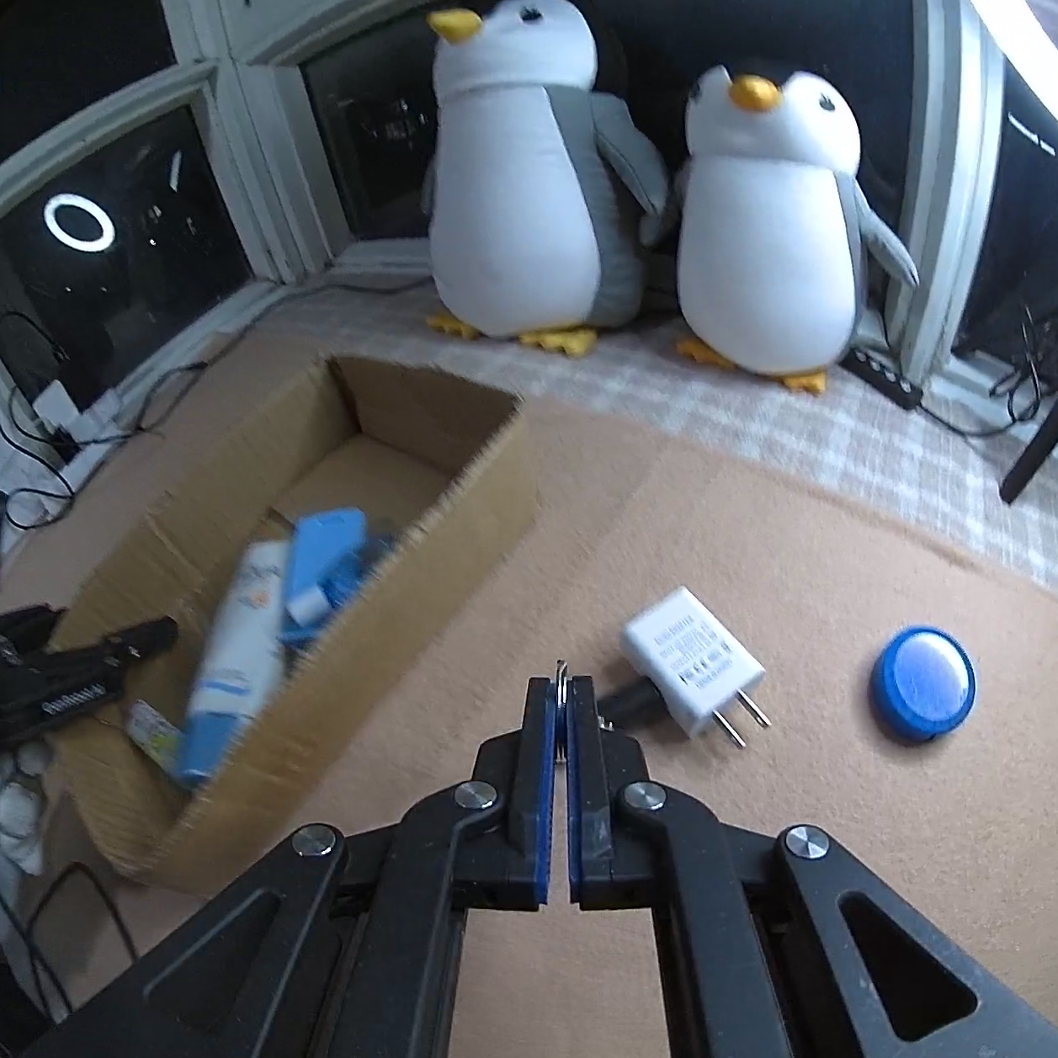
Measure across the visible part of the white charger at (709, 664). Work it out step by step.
True size ≈ 3.5 cm
Endpoints: (665, 702), (738, 640)
Apparent size = sqrt((738 - 665)^2 + (702 - 640)^2) = 96 px
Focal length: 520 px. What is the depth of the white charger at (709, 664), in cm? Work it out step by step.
Depth = focal length * true size / apparent size = 520 * 3.5 / 96 = 19.0 cm
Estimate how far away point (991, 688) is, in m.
0.170
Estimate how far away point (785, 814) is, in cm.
16.3
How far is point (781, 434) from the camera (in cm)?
28.0
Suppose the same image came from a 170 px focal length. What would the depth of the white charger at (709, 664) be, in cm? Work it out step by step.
Depth = focal length * true size / apparent size = 170 * 3.5 / 96 = 6.2 cm
